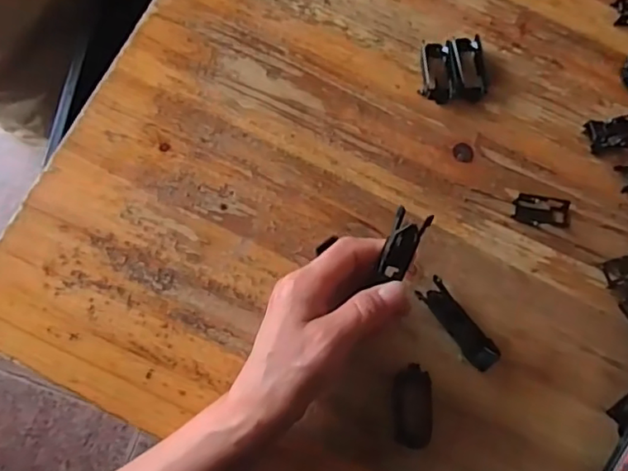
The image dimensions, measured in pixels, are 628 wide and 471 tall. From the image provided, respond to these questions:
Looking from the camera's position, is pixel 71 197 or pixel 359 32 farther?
pixel 359 32

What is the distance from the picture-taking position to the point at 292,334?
302 mm

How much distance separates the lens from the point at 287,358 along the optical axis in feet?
0.98

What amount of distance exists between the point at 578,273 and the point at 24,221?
1.265ft

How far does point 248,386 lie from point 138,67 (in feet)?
0.82

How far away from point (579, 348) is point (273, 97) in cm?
28.1

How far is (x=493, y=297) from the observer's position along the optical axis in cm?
39.2

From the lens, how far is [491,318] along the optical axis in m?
0.39

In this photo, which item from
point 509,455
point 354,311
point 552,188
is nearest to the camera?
point 354,311

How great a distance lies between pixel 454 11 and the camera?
0.44 meters

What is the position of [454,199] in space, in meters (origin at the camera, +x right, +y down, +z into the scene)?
(0.102, -0.026, 0.407)

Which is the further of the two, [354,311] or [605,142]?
[605,142]

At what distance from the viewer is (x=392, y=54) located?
1.413 feet

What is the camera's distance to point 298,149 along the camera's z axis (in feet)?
1.34

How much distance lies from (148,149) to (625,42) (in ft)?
1.22

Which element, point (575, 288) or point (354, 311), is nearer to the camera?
point (354, 311)

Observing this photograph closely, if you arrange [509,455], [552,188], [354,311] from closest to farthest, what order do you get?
1. [354,311]
2. [509,455]
3. [552,188]

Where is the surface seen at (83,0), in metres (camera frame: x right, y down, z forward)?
(-0.401, -0.410, 0.984)

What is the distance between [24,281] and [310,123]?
0.22m

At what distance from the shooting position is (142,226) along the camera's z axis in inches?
15.26

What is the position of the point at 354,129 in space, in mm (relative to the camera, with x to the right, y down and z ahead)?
(29, -78, 414)

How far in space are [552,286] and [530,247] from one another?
0.100ft

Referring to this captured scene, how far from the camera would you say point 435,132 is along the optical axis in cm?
41.7
